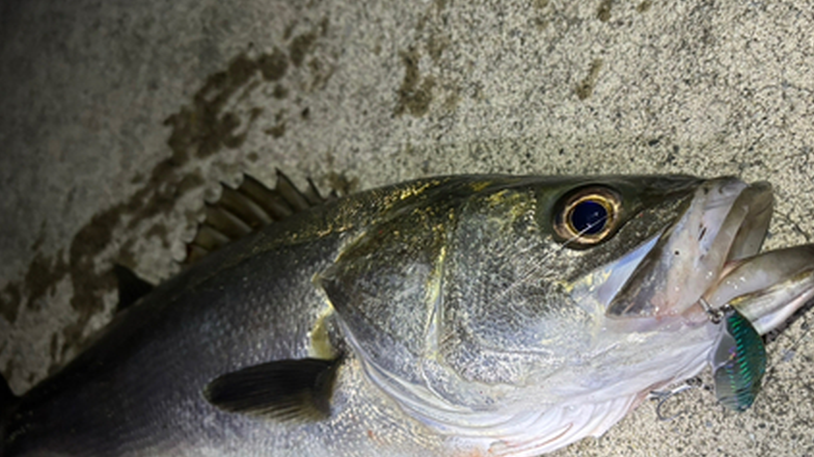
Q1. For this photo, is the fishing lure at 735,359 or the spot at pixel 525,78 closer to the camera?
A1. the fishing lure at 735,359

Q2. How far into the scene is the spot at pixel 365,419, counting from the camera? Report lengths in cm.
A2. 33.5 centimeters

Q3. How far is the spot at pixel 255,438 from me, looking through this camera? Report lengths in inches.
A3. 14.2 inches

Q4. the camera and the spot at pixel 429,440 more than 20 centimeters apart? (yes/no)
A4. yes

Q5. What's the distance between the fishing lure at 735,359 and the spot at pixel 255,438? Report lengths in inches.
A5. 8.3 inches

